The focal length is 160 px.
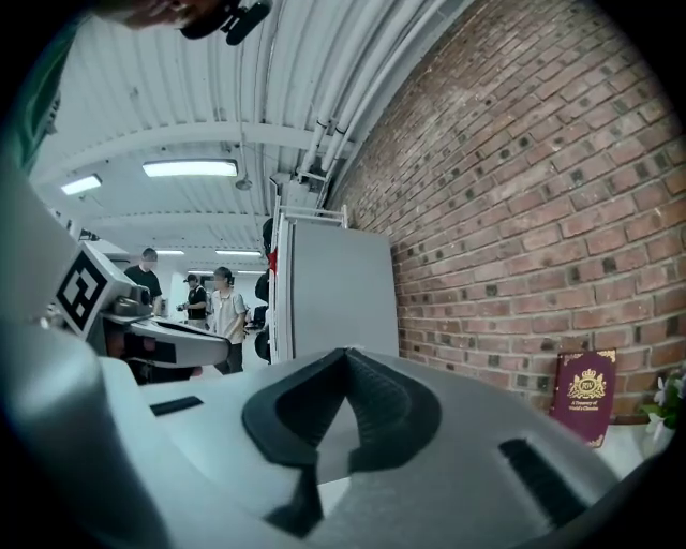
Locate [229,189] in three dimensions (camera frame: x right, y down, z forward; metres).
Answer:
(-1.831, -1.242, 2.098)

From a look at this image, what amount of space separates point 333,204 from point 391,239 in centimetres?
134.5

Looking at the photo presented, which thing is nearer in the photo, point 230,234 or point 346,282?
point 346,282

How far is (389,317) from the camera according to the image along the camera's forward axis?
2.425 ft

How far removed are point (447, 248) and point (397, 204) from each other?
43.0 centimetres

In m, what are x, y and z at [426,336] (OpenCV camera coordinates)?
(0.368, 0.314, 0.659)

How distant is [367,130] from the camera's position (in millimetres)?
1204

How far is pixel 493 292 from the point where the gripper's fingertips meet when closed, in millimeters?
576

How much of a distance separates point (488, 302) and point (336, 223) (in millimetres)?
1317

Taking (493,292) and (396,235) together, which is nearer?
(493,292)

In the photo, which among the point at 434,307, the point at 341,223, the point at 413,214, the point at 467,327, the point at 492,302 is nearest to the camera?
the point at 492,302

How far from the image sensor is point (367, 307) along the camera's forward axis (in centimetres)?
70.5

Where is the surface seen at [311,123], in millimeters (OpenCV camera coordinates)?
(-361, -1527, 1364)

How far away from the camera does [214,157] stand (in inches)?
58.01

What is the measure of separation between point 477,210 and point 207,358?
0.749m

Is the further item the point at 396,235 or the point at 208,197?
the point at 208,197

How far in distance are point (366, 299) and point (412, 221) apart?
46.0cm

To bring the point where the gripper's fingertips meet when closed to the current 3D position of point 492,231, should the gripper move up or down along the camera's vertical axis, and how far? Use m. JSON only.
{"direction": "up", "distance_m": 0.173}

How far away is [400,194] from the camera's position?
857mm

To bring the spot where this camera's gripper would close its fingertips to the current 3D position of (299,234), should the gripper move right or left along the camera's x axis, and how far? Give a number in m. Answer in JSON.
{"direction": "left", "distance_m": 0.185}

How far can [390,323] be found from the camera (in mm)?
735

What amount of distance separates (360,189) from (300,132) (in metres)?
0.975

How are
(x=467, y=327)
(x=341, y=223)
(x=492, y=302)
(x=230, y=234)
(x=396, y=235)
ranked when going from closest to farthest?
(x=492, y=302) → (x=467, y=327) → (x=396, y=235) → (x=341, y=223) → (x=230, y=234)

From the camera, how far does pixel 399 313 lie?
2.768 ft

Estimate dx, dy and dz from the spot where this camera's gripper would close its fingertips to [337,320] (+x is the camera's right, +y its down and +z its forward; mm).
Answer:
(-26, 162, 533)

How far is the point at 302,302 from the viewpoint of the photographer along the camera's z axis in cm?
60.2

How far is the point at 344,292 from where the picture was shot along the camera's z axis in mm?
680
